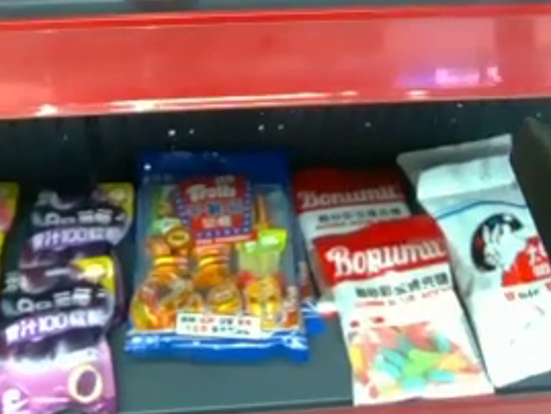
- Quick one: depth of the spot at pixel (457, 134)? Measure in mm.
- Looks like 786 mm.
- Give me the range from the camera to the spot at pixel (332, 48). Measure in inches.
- 10.9 in or so.
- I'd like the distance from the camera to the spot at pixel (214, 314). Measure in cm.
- Around 61.1 cm.
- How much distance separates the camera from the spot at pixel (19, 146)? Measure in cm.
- Roughly 69.6 cm.
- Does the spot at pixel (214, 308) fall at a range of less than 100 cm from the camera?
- yes
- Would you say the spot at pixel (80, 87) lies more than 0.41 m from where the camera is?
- no
